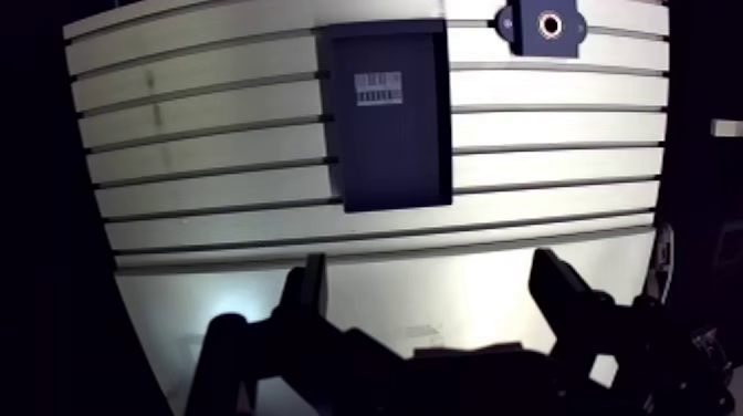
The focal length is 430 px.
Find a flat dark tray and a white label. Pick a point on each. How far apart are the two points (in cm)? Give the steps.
Flat dark tray: at (388, 115), depth ≈ 46.5 cm
White label: at (377, 87), depth ≈ 45.2 cm
Difference across the image ≈ 3.1 cm
Depth difference = 46.5 − 45.2 = 1.3 cm
Distance = √(difference across the image² + depth difference²) = √(3.1² + 1.3²) = 3.4 cm
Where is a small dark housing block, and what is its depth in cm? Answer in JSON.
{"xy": [540, 27], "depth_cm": 40.7}
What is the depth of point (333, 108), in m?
0.440
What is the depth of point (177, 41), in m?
0.432
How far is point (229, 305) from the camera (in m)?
0.551
